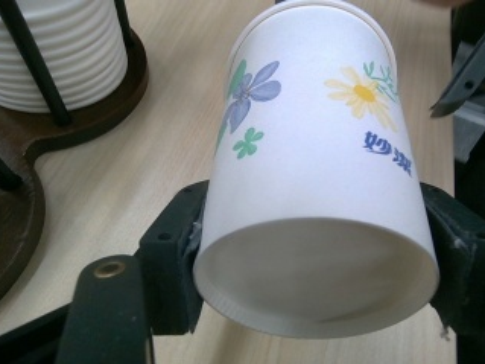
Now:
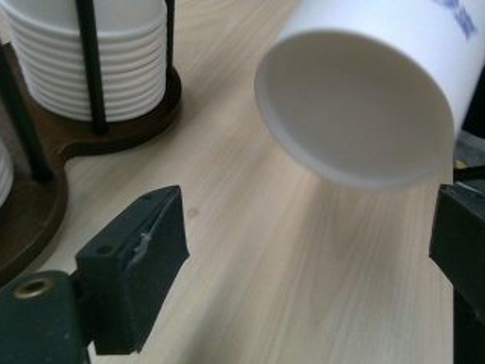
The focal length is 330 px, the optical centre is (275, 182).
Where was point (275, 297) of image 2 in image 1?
hidden
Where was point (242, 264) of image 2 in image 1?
hidden
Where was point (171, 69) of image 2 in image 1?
[129, 34]
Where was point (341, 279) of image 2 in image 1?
hidden
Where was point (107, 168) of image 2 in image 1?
[80, 161]
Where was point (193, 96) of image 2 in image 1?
[161, 62]
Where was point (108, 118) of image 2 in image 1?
[69, 106]
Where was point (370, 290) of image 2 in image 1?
hidden
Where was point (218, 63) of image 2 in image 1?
[184, 16]
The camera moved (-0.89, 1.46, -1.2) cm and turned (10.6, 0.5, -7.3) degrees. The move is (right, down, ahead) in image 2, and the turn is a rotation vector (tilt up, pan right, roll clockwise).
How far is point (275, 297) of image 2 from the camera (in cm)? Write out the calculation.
Match in image 1: hidden, so can't triangulate
Estimated depth: about 15.7 cm
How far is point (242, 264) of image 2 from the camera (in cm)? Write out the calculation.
Match in image 1: hidden, so can't triangulate
Estimated depth: about 16.3 cm
